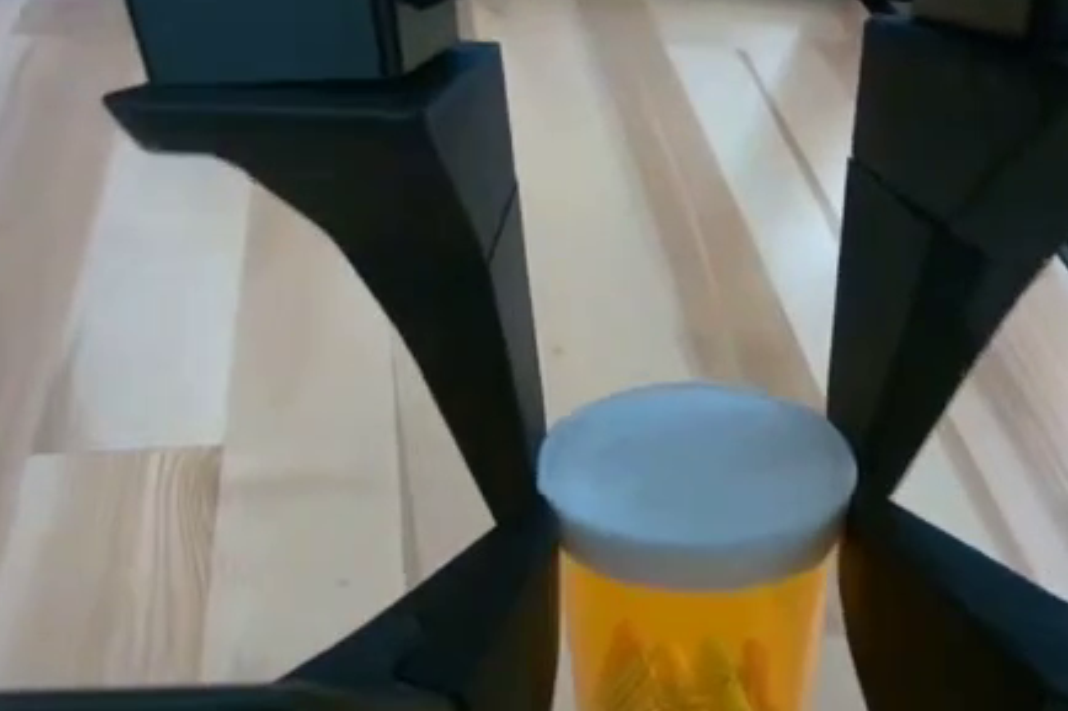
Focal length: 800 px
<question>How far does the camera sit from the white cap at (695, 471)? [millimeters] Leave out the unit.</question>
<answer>109</answer>
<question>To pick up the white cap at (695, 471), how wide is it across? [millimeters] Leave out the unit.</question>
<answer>41</answer>
